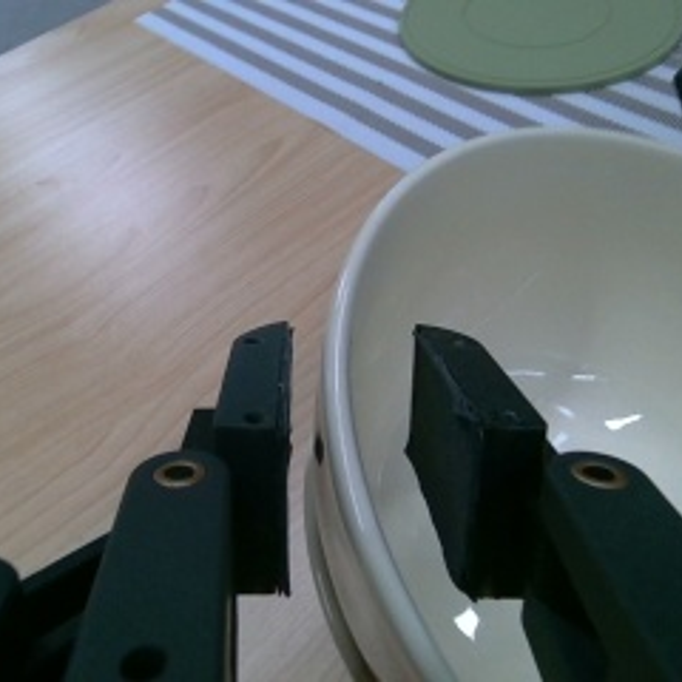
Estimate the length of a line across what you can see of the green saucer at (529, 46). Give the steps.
Actual size ≈ 14.3 cm
Edge pixels: (404, 45), (672, 45)
Size in pixels = 672 − 404 = 268 px
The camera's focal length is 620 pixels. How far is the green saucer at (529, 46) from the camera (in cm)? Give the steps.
Distance from the camera = focal length × actual size / size in pixels = 620 × 14.3 / 268 = 33.1 cm
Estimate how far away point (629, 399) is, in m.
0.176
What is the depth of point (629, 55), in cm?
32.6
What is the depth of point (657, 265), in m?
0.159
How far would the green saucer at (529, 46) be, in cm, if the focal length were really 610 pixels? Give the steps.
Distance from the camera = focal length × actual size / size in pixels = 610 × 14.3 / 268 = 32.5 cm
